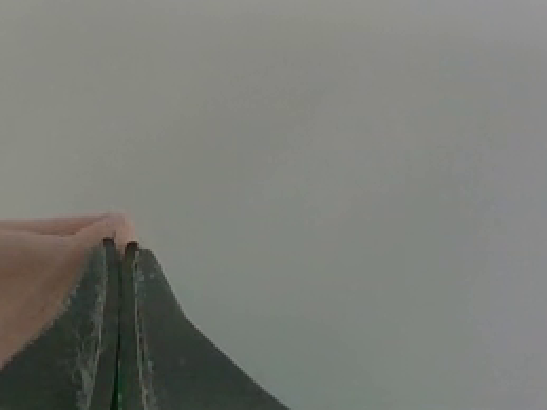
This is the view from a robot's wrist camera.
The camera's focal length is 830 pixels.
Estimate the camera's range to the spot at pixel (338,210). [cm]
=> Roughly 47.4 cm from the viewpoint.
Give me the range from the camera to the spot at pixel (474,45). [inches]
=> Roughly 15.1 in from the viewpoint.
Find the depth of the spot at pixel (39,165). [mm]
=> Maybe 494 mm.
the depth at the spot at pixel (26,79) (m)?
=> Estimated at 0.444 m.
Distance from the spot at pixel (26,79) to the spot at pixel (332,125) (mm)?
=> Best guess: 169 mm.
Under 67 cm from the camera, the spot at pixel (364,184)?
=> yep
